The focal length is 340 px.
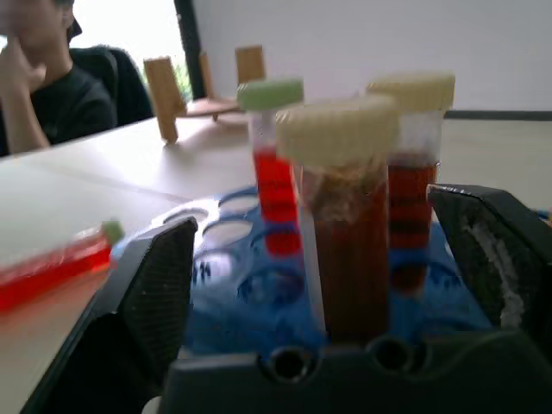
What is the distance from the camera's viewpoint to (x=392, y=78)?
0.144 m

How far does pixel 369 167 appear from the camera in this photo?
0.310 feet

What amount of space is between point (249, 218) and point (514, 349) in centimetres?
16.2

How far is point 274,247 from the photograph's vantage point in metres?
0.174

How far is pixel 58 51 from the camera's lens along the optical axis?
3.082ft

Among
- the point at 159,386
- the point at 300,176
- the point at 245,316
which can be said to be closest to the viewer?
the point at 159,386

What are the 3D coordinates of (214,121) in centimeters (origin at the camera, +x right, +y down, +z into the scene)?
(-11.9, -17.8, 70.1)

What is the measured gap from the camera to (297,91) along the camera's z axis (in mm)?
175

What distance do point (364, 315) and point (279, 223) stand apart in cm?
9.4

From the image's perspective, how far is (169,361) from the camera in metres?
0.072

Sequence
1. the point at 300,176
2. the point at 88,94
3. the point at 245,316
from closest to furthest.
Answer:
the point at 300,176 → the point at 245,316 → the point at 88,94

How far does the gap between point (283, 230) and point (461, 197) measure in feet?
0.370

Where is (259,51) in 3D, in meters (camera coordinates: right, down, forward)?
(-0.021, -0.255, 0.554)

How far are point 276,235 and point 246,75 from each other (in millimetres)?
446

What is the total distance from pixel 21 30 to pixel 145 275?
1.127m

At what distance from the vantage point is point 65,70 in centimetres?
96.9

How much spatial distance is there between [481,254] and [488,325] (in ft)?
0.059

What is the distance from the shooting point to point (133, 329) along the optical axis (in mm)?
62

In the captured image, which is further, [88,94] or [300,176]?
[88,94]

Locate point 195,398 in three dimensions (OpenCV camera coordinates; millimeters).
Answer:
(-11, 27, 48)

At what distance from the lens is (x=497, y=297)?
0.072 m

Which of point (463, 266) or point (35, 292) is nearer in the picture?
point (463, 266)
